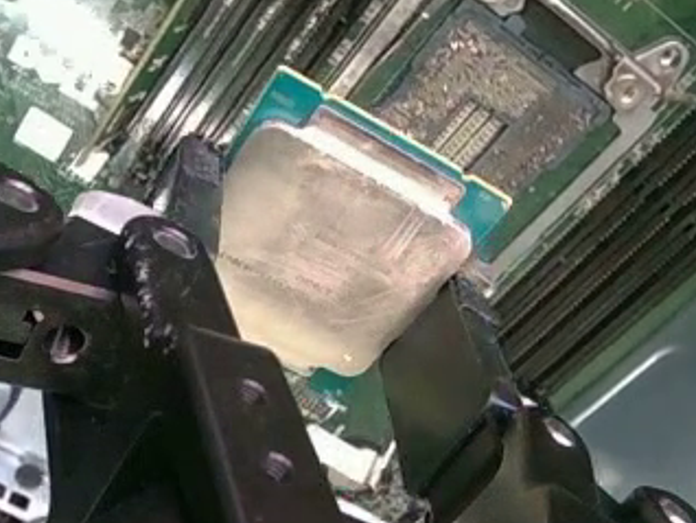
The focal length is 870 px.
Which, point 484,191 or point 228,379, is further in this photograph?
point 484,191

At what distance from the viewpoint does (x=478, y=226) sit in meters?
0.149

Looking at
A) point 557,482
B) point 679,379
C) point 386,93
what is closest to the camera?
point 557,482

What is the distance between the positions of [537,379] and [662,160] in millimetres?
79

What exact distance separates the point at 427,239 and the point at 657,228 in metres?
0.136

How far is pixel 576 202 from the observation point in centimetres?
25.4

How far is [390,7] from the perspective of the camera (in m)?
0.223

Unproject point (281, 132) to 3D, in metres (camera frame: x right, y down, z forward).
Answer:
(-0.010, -0.020, 0.134)

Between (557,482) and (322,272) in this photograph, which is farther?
(322,272)

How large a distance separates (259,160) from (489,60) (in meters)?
0.111

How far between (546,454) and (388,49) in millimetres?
139

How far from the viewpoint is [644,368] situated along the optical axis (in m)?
0.277

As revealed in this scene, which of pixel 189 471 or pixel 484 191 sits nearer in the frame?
pixel 189 471

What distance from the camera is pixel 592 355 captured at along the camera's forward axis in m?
0.280

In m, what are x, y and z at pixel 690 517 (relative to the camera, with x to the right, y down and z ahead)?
(0.044, 0.033, 0.115)

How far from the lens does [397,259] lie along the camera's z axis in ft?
0.485

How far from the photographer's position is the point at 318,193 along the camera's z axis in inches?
5.52

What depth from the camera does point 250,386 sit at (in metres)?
0.086

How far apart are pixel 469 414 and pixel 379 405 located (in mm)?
164

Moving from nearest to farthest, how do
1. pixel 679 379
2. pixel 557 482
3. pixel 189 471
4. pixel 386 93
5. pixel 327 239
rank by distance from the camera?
pixel 189 471 < pixel 557 482 < pixel 327 239 < pixel 386 93 < pixel 679 379

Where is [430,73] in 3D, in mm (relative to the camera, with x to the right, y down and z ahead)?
(21, -49, 231)

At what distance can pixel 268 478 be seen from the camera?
7.5 cm
